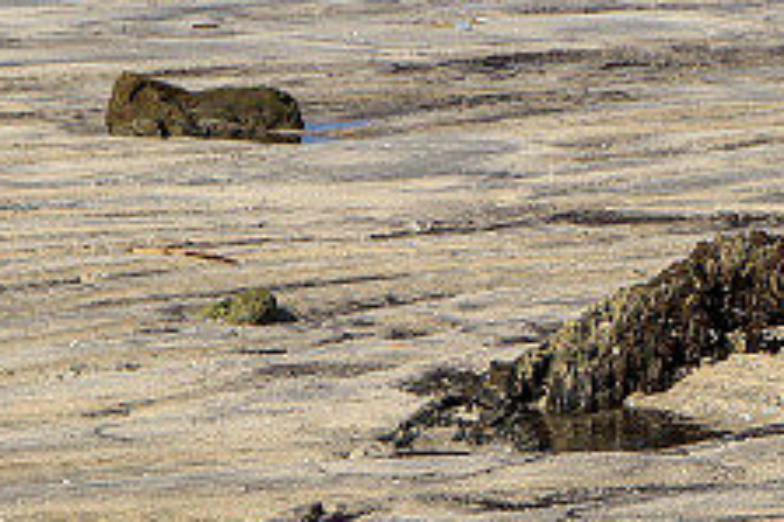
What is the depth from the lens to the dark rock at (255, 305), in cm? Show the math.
Edges: (205, 312), (292, 310)
True span across the view ~ 29.1 cm
Apparent span = sqrt((292 - 205)**2 + (312 - 310)**2) = 87 px
Focal length ~ 2590 px
Distance from the camera = focal length * true span / apparent span = 2590 * 29.1 / 87 = 866.3 cm
